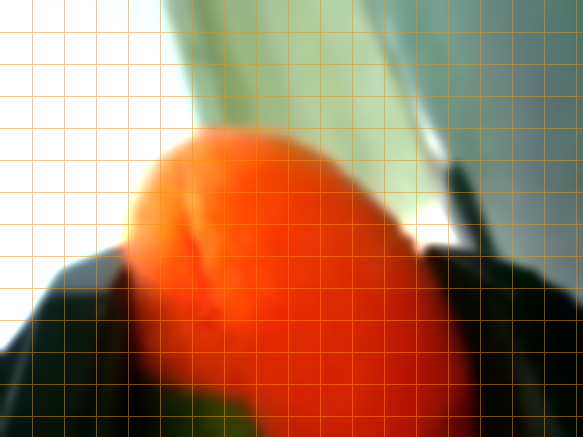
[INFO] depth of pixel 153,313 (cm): 8
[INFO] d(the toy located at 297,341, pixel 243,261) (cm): 1
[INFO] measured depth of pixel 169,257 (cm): 8
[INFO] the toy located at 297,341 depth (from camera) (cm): 7
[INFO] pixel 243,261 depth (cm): 8
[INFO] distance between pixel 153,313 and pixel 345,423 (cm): 2
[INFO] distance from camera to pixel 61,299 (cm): 8
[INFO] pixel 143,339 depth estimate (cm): 8
